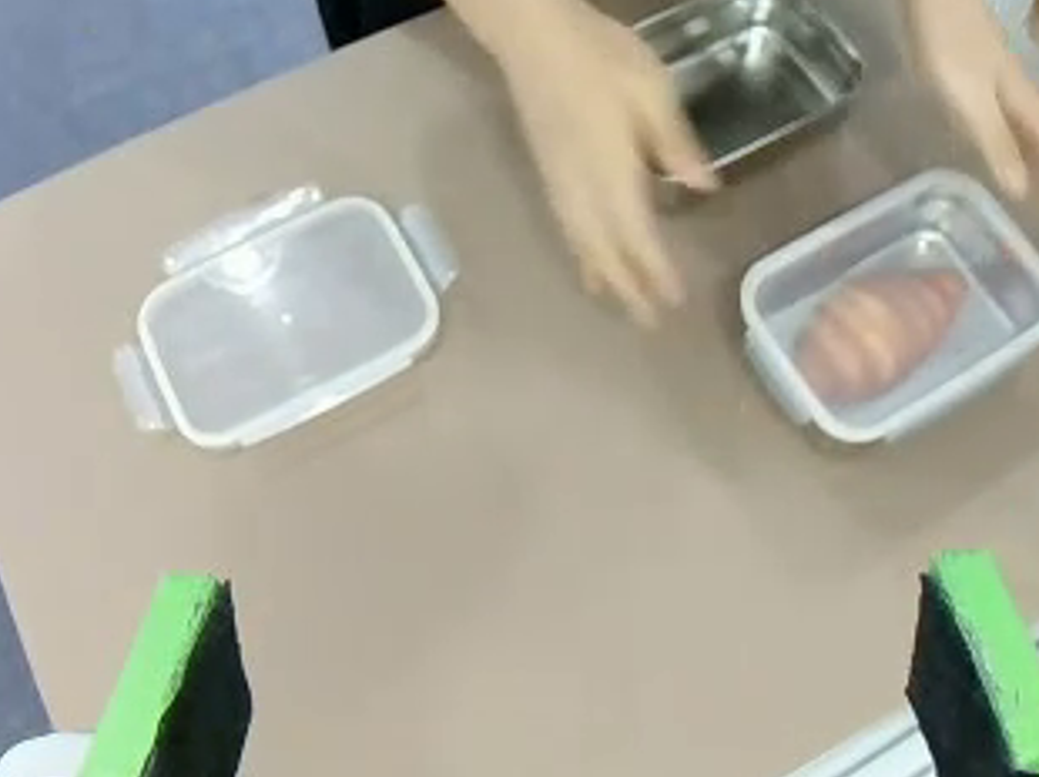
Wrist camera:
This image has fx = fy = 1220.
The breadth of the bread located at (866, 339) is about 6.9 centimeters.
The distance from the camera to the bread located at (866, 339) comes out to 74.1 centimeters.
